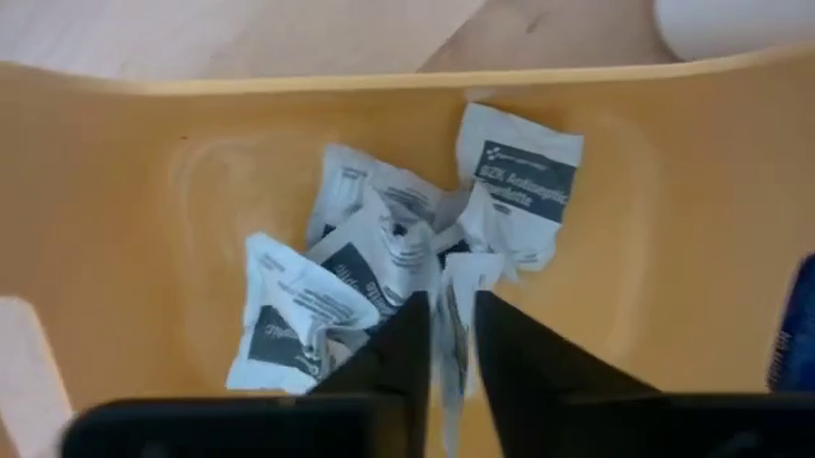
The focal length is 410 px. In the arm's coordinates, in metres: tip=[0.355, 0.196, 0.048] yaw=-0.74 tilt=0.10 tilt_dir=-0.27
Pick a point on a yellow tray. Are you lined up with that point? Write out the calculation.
Yellow tray: pixel (157, 169)
Going straight down, the gripper lands at: (448, 303)
Gap right in the picture: about -0.086 m
Gap up in the picture: about 0.032 m
Picture right, in the arm's axes = (cos(yaw), sin(yaw)) = (cos(-0.74), sin(-0.74)) = (0.738, -0.674)
Picture up, in the arm's axes = (-sin(yaw), cos(yaw)) = (0.674, 0.738)
Move = gap right * picture right + gap up * picture up = -0.086 * (0.738, -0.674) + 0.032 * (0.674, 0.738) = (-0.042, 0.082) m
New position = tip + move = (0.355, 0.196) + (-0.042, 0.082) = (0.313, 0.278) m
Distance to move = sqrt((-0.042)^2 + 0.082^2) = 0.092 m
Lined up (within 0.02 m)? 0.092 >= 0.02, so no
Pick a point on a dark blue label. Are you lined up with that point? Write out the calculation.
Dark blue label: pixel (791, 377)
Going straight down, the gripper lands at: (448, 303)
Gap right in the picture: about 0.096 m
Gap up in the picture: about -0.022 m
Picture right, in the arm's axes = (cos(yaw), sin(yaw)) = (cos(-0.74), sin(-0.74)) = (0.738, -0.674)
Picture up, in the arm's axes = (-sin(yaw), cos(yaw)) = (0.674, 0.738)
Move = gap right * picture right + gap up * picture up = 0.096 * (0.738, -0.674) + (-0.022) * (0.674, 0.738) = (0.056, -0.081) m
New position = tip + move = (0.355, 0.196) + (0.056, -0.081) = (0.411, 0.115) m
Distance to move = sqrt(0.056^2 + (-0.081)^2) = 0.098 m
Lined up (within 0.02 m)? 0.098 >= 0.02, so no
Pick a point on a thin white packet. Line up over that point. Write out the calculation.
Thin white packet: pixel (354, 171)
Going straight down, the gripper lands at: (448, 303)
Gap right in the picture: about -0.024 m
Gap up in the picture: about 0.034 m
Picture right, in the arm's axes = (cos(yaw), sin(yaw)) = (cos(-0.74), sin(-0.74)) = (0.738, -0.674)
Picture up, in the arm's axes = (-sin(yaw), cos(yaw)) = (0.674, 0.738)
Move = gap right * picture right + gap up * picture up = -0.024 * (0.738, -0.674) + 0.034 * (0.674, 0.738) = (0.005, 0.041) m
New position = tip + move = (0.355, 0.196) + (0.005, 0.041) = (0.360, 0.237) m
Distance to move = sqrt(0.005^2 + 0.041^2) = 0.041 m
Lined up before moving (within 0.02 m)? 0.041 >= 0.02, so no
